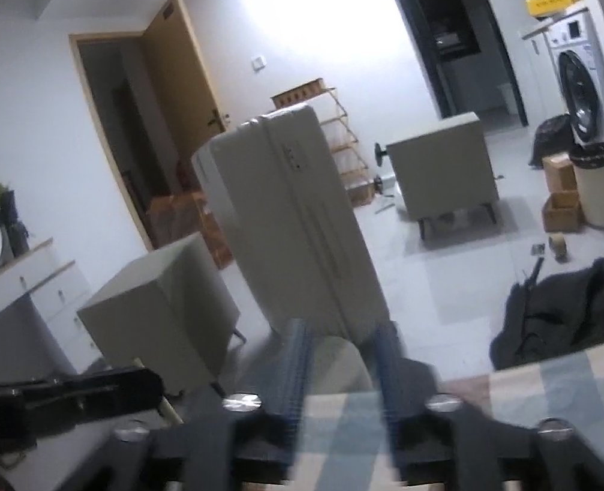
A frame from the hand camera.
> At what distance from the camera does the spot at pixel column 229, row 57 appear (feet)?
About 8.9 feet
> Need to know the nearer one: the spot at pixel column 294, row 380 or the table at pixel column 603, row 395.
The spot at pixel column 294, row 380
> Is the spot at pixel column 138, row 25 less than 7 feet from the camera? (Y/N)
N
